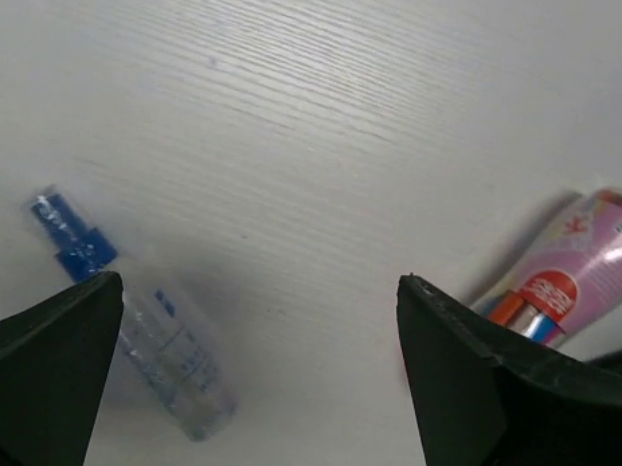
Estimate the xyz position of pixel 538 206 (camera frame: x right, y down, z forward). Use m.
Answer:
(0.119, -0.014, 0.285)

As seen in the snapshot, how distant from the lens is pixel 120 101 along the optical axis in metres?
0.231

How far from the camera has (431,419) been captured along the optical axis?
0.118m

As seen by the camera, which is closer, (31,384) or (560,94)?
(31,384)

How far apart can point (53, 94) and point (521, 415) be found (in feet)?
0.735

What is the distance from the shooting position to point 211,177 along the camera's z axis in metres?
0.246

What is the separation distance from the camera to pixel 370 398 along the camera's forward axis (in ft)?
0.930

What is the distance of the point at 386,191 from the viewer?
265 millimetres

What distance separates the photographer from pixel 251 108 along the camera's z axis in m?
0.244

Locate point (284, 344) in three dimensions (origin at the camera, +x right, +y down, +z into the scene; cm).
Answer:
(-1.4, 5.6, 26.8)

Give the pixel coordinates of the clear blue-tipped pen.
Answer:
[139,337]

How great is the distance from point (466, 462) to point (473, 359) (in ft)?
0.066

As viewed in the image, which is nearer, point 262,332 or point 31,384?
point 31,384

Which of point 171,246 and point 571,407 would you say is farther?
point 171,246

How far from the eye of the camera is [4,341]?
0.090 m

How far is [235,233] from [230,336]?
0.052m

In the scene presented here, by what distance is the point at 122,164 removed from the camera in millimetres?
236

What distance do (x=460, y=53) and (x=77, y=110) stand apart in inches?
7.21
